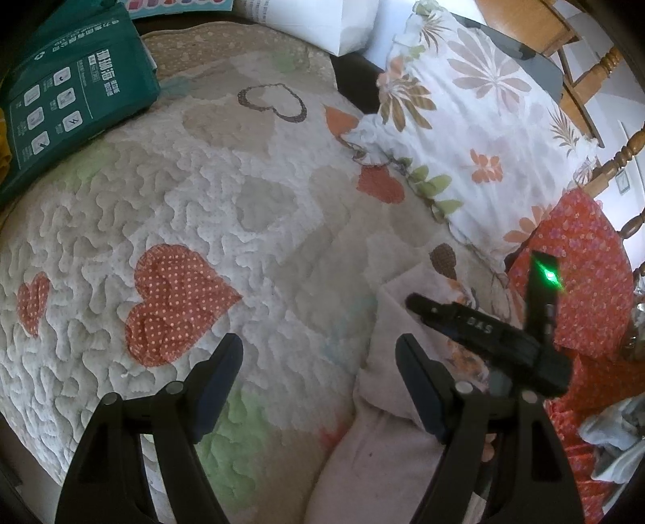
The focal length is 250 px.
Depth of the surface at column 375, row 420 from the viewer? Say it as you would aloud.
Eighteen centimetres
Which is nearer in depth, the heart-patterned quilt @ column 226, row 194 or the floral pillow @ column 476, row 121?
The heart-patterned quilt
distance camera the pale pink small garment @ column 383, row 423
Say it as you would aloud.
Eighteen centimetres
